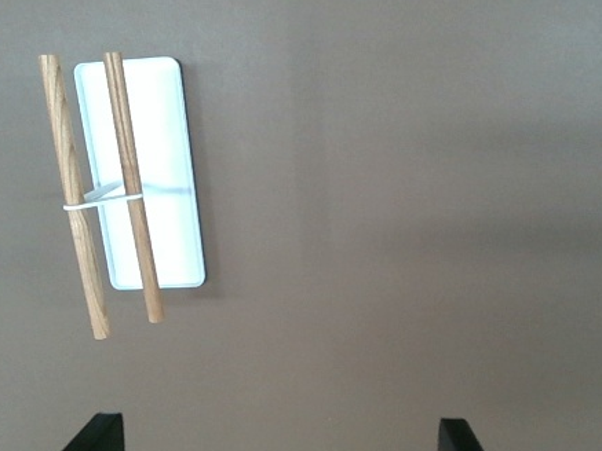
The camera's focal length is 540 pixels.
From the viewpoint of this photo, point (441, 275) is 57.1 centimeters away.
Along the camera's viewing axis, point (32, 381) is 64.2 centimeters out.
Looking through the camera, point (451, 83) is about 52.3 centimeters away.
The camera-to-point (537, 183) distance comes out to 53.9 centimeters.
